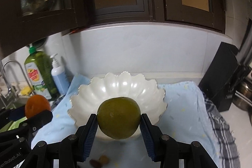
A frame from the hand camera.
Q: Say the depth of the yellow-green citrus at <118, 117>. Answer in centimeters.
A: 10.0 cm
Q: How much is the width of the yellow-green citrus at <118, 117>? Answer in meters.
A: 0.045 m
